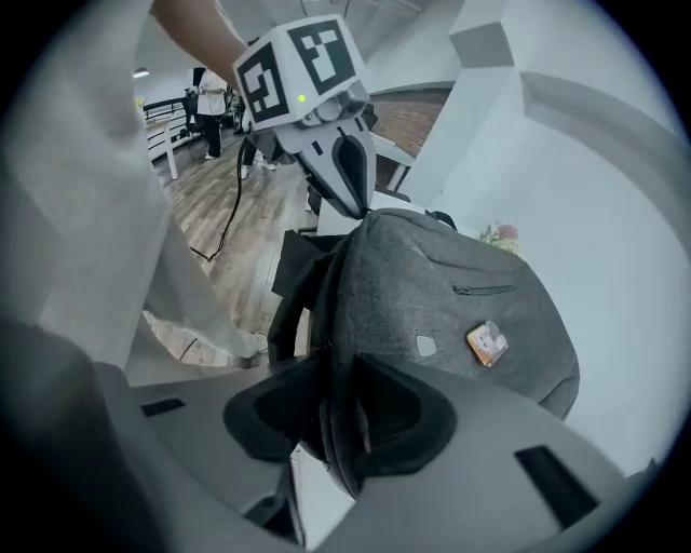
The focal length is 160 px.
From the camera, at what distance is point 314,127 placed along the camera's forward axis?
0.110 meters

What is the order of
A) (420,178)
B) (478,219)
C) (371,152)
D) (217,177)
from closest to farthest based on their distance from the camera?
1. (371,152)
2. (478,219)
3. (420,178)
4. (217,177)

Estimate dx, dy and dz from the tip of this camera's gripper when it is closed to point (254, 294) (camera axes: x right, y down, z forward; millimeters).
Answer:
(-499, 57, 757)

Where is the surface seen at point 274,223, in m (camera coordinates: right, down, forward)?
(-0.547, -0.417, 1.224)

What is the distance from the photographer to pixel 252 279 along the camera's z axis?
2.977 feet

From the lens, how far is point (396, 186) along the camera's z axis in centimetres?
135.1

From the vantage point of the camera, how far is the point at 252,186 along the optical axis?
1446 mm

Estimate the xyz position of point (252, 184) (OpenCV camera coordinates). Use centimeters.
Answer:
(-95.8, -95.8, 146.6)

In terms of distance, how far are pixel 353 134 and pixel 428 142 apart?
1055mm

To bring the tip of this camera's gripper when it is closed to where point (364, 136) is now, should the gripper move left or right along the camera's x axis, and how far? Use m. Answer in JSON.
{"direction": "right", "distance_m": 0.030}

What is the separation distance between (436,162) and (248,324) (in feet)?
4.338

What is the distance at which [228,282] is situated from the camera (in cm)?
84.9

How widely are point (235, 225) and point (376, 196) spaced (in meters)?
1.175

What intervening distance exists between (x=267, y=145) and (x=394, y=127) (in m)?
2.245

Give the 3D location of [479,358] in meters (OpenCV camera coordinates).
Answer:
(0.153, 0.093, 0.140)

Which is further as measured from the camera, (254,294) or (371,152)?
(254,294)

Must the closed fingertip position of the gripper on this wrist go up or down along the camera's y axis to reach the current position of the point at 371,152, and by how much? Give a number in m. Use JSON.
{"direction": "up", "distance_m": 0.196}

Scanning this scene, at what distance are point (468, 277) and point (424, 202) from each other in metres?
0.785

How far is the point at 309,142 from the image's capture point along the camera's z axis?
0.115 metres

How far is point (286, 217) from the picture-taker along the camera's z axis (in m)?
1.294

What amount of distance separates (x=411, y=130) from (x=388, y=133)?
0.600m

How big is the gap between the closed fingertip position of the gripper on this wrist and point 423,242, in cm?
16.0

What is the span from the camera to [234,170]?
1553 mm

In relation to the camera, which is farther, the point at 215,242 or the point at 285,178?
the point at 285,178

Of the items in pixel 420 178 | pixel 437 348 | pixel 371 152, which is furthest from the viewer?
pixel 420 178

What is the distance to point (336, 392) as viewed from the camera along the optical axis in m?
0.094
